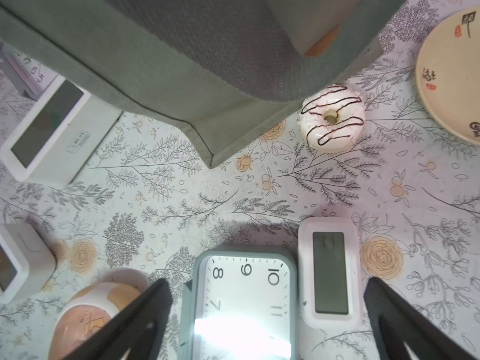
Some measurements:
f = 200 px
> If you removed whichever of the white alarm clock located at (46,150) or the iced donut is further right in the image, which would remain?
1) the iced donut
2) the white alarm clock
2) the white alarm clock
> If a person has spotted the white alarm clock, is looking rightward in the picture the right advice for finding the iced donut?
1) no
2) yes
2) yes
